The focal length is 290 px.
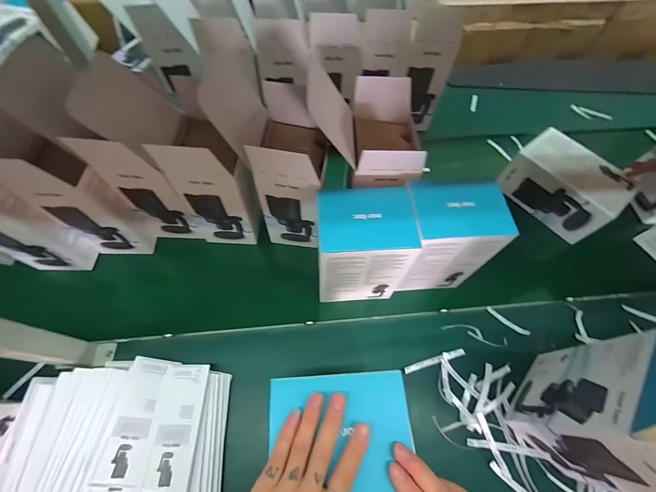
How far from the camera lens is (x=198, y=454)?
18.11 inches

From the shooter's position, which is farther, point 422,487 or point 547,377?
point 547,377

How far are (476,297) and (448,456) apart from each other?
2.139ft

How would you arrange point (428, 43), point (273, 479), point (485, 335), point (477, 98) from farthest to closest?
point (477, 98), point (428, 43), point (485, 335), point (273, 479)

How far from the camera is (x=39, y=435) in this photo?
0.45 metres

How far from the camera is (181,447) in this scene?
1.515 feet

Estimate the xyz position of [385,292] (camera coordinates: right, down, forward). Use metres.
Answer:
(0.117, 0.094, 0.586)

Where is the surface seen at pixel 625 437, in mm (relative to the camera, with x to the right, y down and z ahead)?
(324, 209, 315)

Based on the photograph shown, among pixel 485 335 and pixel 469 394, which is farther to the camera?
pixel 485 335

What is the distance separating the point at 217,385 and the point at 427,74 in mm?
824

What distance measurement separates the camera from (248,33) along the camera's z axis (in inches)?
23.08

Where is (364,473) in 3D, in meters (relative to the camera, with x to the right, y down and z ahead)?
(0.036, 0.223, 0.284)

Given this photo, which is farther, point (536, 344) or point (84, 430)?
point (536, 344)

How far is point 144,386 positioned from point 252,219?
14.12 inches

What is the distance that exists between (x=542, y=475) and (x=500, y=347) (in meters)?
0.20

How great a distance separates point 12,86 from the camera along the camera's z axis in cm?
39.1

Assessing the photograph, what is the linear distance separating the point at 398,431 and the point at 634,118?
1.60m

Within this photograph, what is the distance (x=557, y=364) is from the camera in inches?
19.13

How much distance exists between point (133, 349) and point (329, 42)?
0.75m

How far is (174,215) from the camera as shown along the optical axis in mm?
594

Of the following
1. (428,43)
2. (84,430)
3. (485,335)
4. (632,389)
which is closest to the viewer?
(632,389)

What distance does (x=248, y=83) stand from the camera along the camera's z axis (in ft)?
2.14

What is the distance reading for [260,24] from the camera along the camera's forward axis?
0.57 metres
